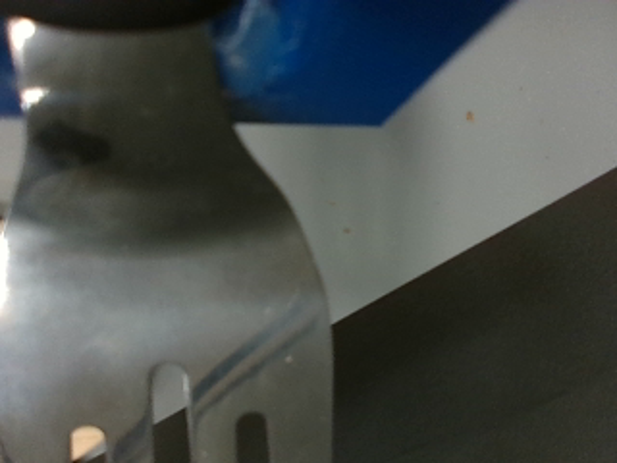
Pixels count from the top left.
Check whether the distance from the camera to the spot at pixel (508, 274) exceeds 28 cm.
no
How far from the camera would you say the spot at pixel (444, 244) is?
about 19.7 cm
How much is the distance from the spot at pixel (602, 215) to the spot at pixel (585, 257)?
about 2.1 cm
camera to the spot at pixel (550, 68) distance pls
about 17.0 cm
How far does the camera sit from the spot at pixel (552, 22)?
about 16.3 cm
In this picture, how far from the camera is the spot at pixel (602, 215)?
about 19.8 cm
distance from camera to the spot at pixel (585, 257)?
about 21.3 cm
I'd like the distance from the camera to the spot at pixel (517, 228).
about 19.7 cm
